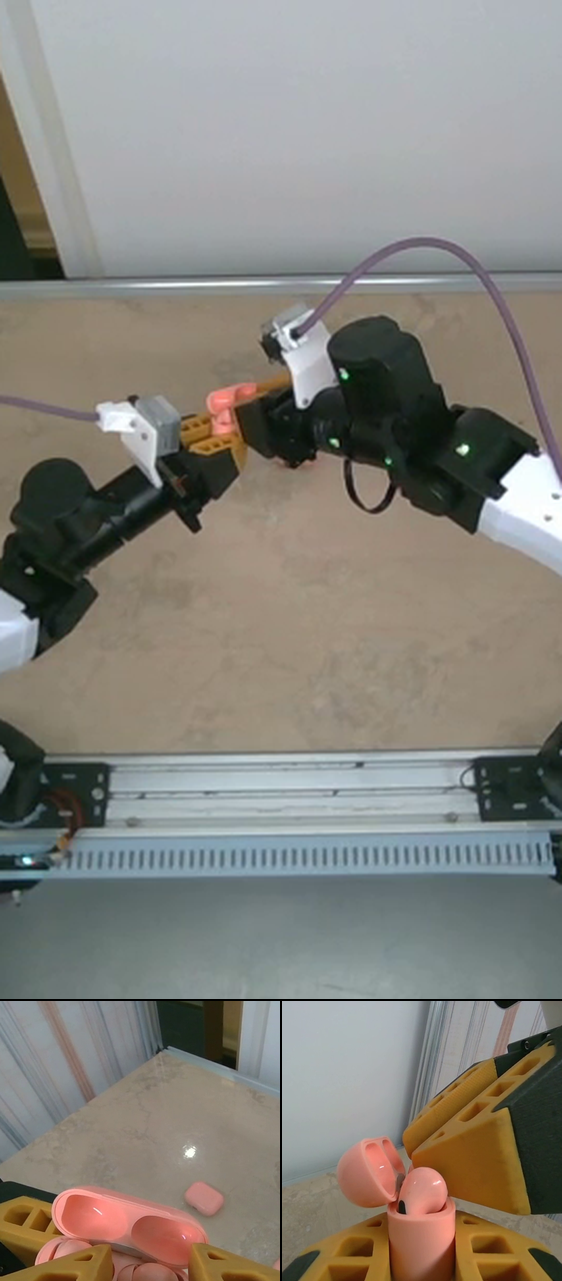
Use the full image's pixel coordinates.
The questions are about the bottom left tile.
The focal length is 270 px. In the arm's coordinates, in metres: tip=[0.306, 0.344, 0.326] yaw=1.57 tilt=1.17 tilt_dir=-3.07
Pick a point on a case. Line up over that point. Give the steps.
Case: at (116, 1259)
Where the gripper would land: (152, 1258)
Gap right in the image ≈ -0.013 m
Gap up in the image ≈ 0.001 m
Image right, in the arm's axes = (cos(yaw), sin(yaw)) = (cos(1.57), sin(1.57)) = (0.001, 1.000)
Image up, in the arm's axes = (-sin(yaw), cos(yaw)) = (-1.000, 0.001)
Move = gap right × image right + gap up × image up = -0.013 × (0.001, 1.000) + 0.001 × (-1.000, 0.001) = (-0.001, -0.013) m
Goal = tip + move = (0.306, 0.344) + (-0.001, -0.013) = (0.305, 0.331) m
Length of the move = √((-0.001)² + (-0.013)²) = 0.013 m
Already lined up (within 0.02 m)? 0.013 < 0.02, so yes
